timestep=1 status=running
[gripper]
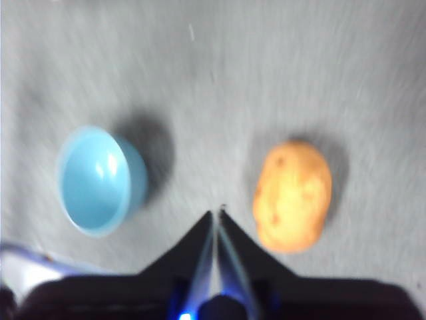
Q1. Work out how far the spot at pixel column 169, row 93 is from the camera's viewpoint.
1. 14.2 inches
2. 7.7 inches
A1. 1.

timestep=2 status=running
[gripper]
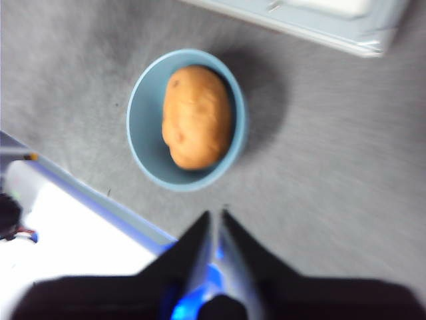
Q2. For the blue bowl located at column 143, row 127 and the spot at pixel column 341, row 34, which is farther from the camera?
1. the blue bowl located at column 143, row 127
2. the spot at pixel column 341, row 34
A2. 1.

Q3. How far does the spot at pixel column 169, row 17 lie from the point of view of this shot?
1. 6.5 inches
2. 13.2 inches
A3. 2.

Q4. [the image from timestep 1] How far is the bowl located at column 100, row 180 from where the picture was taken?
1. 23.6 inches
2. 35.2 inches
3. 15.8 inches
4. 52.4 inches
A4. 3.

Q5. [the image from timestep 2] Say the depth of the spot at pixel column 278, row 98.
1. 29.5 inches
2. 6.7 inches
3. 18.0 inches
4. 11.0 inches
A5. 4.

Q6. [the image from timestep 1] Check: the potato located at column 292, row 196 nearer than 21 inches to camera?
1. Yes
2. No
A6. 1.

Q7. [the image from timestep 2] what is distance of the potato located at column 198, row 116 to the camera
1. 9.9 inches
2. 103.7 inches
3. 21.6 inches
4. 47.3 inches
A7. 1.

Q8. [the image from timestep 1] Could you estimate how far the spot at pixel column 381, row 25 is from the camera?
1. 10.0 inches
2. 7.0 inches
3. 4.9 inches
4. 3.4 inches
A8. 1.

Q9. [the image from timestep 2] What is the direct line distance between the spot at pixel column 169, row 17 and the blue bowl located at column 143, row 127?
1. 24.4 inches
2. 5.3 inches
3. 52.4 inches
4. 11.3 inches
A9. 2.

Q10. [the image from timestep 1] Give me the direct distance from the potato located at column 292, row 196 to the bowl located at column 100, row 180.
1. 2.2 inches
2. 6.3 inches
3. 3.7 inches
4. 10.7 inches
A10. 4.

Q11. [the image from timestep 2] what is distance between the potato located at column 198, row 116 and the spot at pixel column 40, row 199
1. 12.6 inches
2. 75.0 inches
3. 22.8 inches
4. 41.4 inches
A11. 1.

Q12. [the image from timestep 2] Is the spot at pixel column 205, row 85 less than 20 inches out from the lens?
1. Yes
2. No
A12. 1.

